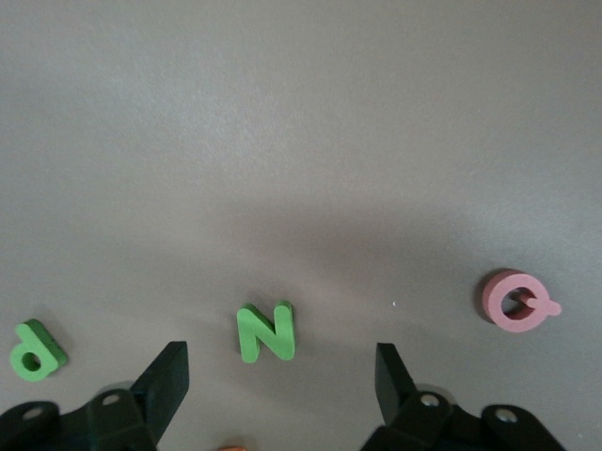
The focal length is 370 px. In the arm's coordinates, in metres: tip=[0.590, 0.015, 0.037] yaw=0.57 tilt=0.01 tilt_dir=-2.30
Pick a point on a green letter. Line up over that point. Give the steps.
Green letter: at (256, 328)
Spot straight below the gripper: (286, 337)
Gap right in the picture: about -0.016 m
Gap up in the picture: about 0.004 m
Picture right, in the arm's axes = (cos(yaw), sin(yaw)) = (cos(0.57), sin(0.57)) = (0.842, 0.540)
Picture up, in the arm's axes = (-sin(yaw), cos(yaw)) = (-0.540, 0.842)
Move = gap right * picture right + gap up * picture up = -0.016 * (0.842, 0.540) + 0.004 * (-0.540, 0.842) = (-0.016, -0.005) m
New position = tip + move = (0.590, 0.015) + (-0.016, -0.005) = (0.574, 0.010) m
Length of the move = sqrt((-0.016)^2 + (-0.005)^2) = 0.017 m
Lined up before the move (within 0.02 m)? 0.017 < 0.02, so yes
